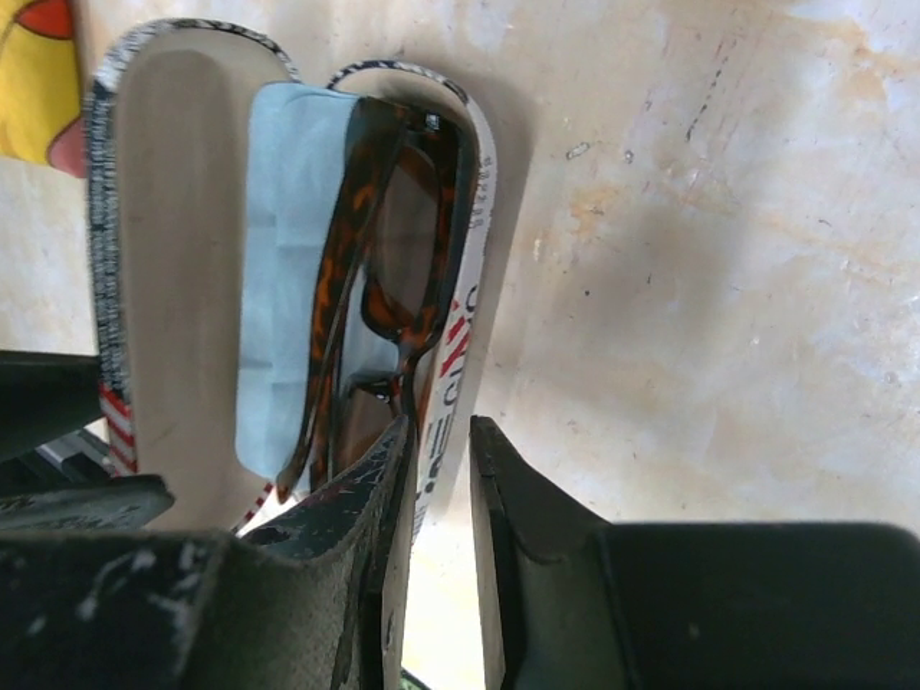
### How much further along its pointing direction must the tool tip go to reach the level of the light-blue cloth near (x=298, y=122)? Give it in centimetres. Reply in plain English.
Along the gripper's pointing direction, the light-blue cloth lies ahead of the fingertips by 4.8 cm.

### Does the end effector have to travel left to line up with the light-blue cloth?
yes

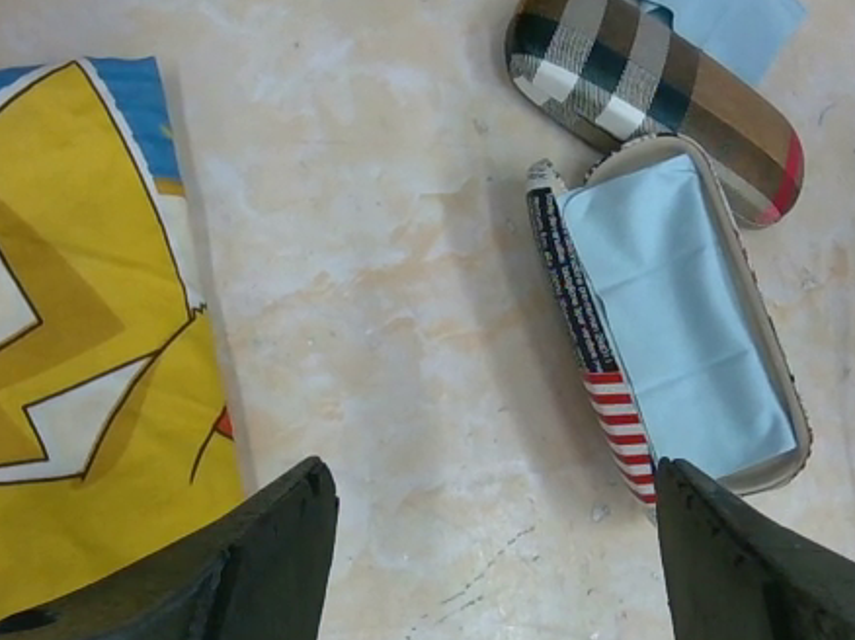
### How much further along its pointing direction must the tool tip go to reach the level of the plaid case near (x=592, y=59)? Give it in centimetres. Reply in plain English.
Along the gripper's pointing direction, the plaid case near (x=592, y=59) lies ahead of the fingertips by 22.7 cm.

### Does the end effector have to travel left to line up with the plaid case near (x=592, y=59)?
no

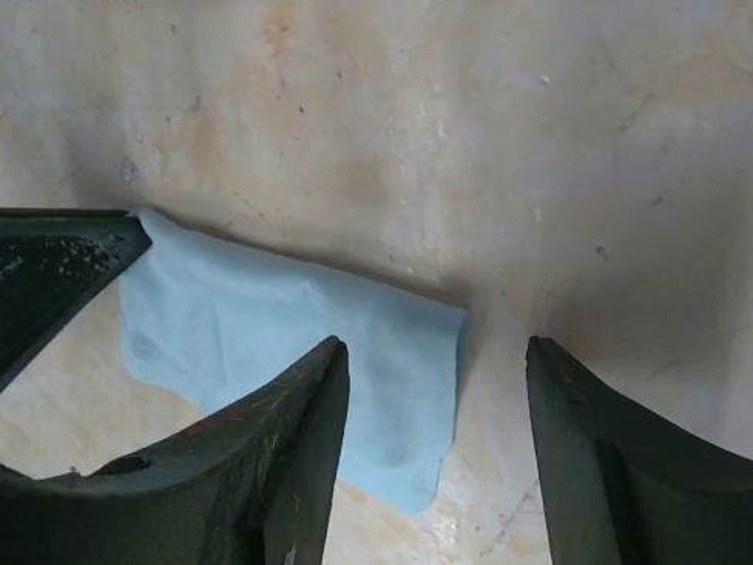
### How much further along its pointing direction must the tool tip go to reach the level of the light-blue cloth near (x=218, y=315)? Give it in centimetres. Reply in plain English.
Along the gripper's pointing direction, the light-blue cloth lies ahead of the fingertips by 3.7 cm.

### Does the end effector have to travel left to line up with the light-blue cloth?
yes

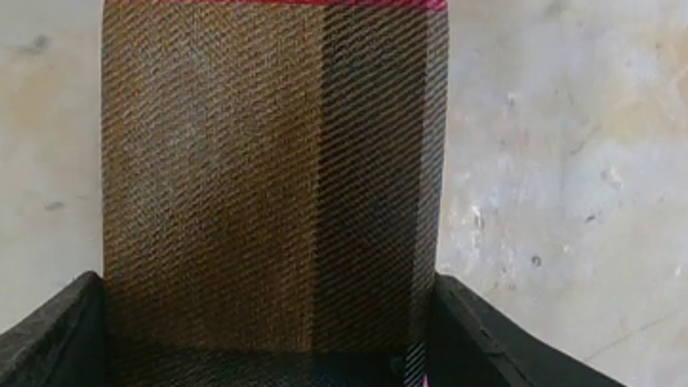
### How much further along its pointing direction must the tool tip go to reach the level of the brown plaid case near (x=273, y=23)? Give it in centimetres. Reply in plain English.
Along the gripper's pointing direction, the brown plaid case lies ahead of the fingertips by 1.8 cm.

